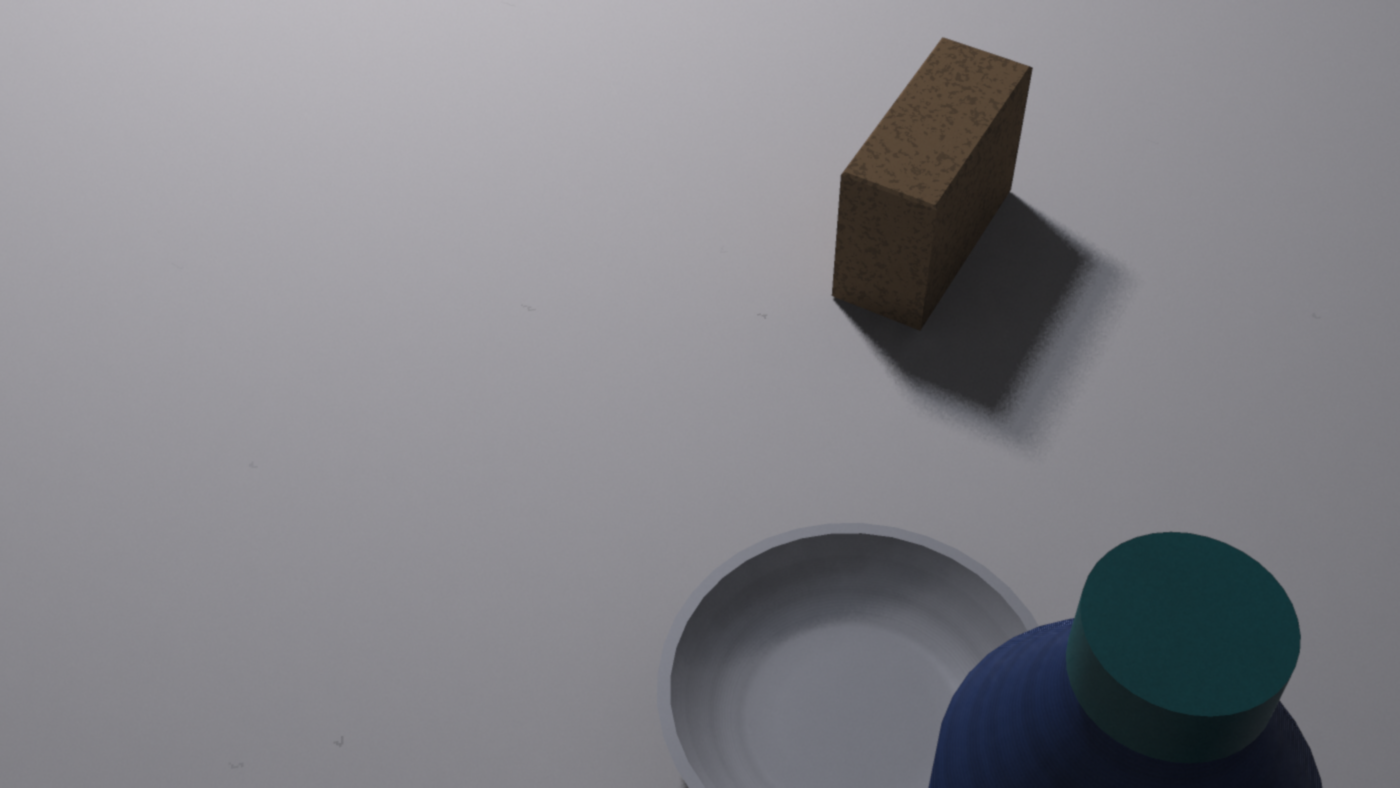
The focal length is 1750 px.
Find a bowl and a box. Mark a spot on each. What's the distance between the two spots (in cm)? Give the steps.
Bowl: at (827, 658), depth ~ 41.2 cm
Box: at (929, 182), depth ~ 45.2 cm
Gap in the image plane ~ 12.0 cm
Depth gap = 45.2 - 41.2 = 4.0 cm
Straight-line distance = sqrt(gap in the image plane**2 + depth gap**2) = sqrt(12.0**2 + 4.0**2) = 12.6 cm
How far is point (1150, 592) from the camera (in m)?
0.245
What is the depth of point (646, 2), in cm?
57.6
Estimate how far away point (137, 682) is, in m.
0.413
